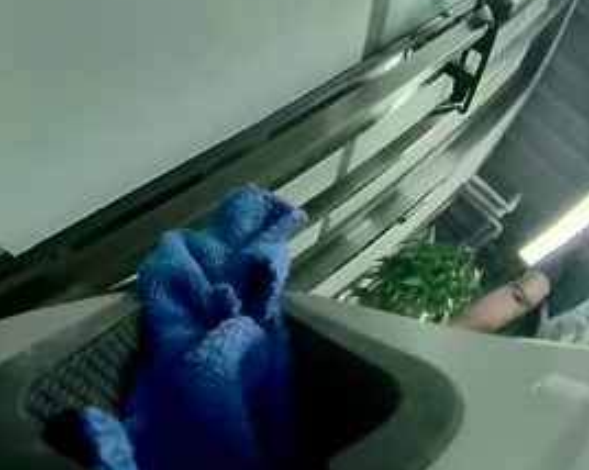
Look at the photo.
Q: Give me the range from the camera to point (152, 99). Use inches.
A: 11.7
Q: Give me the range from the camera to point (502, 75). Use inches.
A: 59.5
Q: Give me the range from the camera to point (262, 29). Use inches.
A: 12.6
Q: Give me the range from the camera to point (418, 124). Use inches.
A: 29.7
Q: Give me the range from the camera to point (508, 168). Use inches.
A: 130.5
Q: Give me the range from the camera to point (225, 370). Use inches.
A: 4.0
